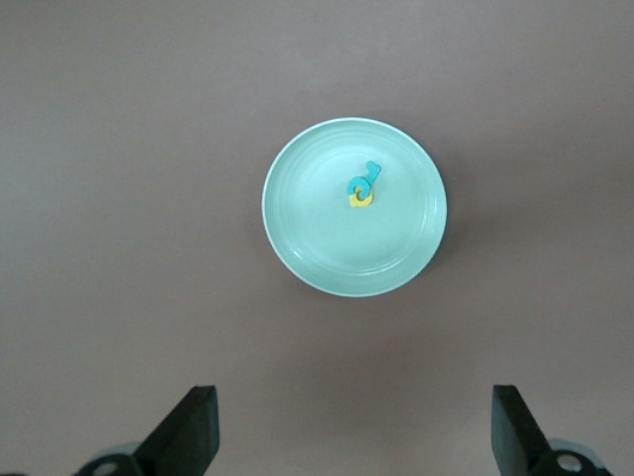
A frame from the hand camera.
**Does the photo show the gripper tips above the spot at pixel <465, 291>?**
No.

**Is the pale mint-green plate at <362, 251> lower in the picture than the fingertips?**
No.

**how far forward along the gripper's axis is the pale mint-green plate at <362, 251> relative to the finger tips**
36.3 centimeters from the fingertips.

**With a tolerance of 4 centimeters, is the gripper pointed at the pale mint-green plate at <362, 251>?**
Yes

